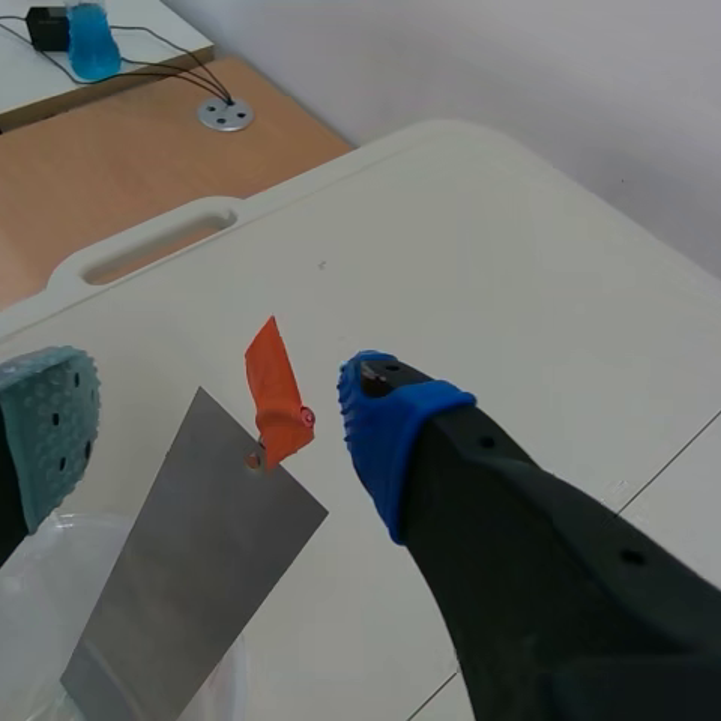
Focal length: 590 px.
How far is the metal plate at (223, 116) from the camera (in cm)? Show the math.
True span ≈ 7.2 cm
Edge pixels: (199, 114), (253, 114)
Span in pixels = 253 - 199 = 54 px
Distance from the camera = focal length · true span / span in pixels = 590 · 7.2 / 54 = 78.7 cm
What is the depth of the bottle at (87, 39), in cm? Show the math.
True span ≈ 5.6 cm
Edge pixels: (69, 40), (113, 39)
Span in pixels = √((113 - 69)² + (40 - 39)²) = 44 px
Distance from the camera = focal length · true span / span in pixels = 590 · 5.6 / 44 = 75.1 cm
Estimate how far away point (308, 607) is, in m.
0.243
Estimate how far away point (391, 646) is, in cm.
23.5
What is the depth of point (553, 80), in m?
0.519
